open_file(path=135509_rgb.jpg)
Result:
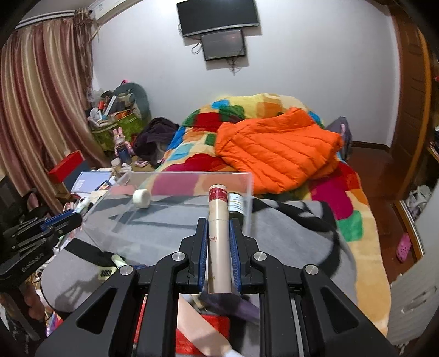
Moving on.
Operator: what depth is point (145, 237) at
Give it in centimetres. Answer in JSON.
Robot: {"result_cm": 27.4}
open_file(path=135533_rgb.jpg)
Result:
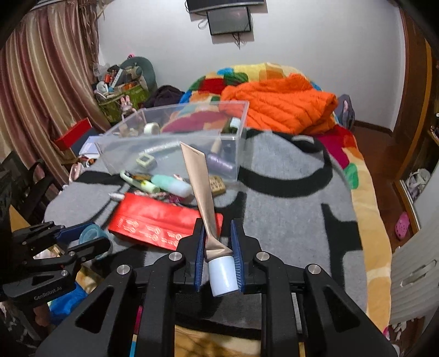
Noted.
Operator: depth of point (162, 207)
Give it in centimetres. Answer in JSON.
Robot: {"result_cm": 18.5}
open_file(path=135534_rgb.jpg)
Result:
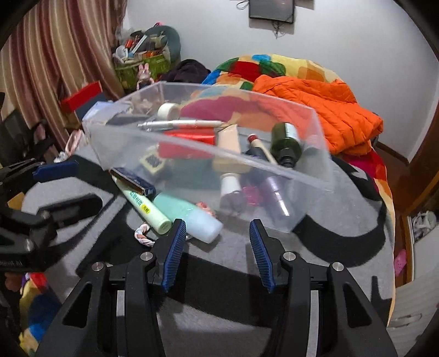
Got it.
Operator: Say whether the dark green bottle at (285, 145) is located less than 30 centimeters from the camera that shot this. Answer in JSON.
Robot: {"result": true}
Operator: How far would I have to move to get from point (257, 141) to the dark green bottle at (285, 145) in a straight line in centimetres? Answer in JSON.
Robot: {"result_cm": 4.5}
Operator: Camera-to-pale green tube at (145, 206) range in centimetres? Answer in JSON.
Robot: {"result_cm": 14.4}
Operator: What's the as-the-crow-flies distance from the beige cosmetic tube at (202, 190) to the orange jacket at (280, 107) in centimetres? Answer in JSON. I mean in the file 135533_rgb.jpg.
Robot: {"result_cm": 50.8}
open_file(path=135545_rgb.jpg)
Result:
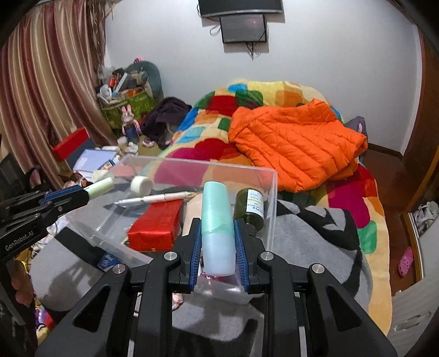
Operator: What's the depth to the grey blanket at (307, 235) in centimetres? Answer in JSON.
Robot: {"result_cm": 19.7}
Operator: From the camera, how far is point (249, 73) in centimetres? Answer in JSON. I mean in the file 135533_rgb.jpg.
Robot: {"result_cm": 80.5}
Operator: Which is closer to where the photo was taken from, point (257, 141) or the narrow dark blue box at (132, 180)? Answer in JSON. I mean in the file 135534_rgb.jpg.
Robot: {"result": "narrow dark blue box at (132, 180)"}
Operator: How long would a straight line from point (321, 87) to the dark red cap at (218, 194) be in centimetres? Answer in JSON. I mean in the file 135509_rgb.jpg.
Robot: {"result_cm": 183.3}
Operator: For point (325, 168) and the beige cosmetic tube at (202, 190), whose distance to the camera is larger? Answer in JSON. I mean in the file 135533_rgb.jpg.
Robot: {"result": "point (325, 168)"}
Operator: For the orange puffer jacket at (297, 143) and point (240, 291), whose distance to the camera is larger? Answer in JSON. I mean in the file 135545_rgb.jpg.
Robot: {"result": "orange puffer jacket at (297, 143)"}
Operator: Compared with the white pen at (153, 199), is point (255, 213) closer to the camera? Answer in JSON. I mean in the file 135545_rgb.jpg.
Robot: {"result": true}
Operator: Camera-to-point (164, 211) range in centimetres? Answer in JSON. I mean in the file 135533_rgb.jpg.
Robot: {"result_cm": 18.3}
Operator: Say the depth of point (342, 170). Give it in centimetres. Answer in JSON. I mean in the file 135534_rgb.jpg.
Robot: {"result_cm": 18.8}
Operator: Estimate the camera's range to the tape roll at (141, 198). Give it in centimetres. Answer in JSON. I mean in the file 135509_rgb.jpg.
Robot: {"result_cm": 32.4}
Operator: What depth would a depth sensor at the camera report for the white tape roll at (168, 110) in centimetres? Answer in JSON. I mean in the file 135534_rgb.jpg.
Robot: {"result_cm": 24.9}
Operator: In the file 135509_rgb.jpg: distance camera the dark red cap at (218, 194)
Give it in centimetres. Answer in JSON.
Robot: {"result_cm": 13.5}
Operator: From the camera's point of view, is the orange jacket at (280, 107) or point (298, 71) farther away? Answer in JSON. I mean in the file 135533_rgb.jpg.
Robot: {"result": "point (298, 71)"}
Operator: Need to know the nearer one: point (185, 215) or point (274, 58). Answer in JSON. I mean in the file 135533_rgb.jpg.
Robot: {"result": "point (185, 215)"}
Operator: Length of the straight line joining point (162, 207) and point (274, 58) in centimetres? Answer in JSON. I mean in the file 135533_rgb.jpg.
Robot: {"result_cm": 180.2}
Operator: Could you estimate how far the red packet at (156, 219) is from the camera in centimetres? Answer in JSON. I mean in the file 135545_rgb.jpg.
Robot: {"result_cm": 20.3}
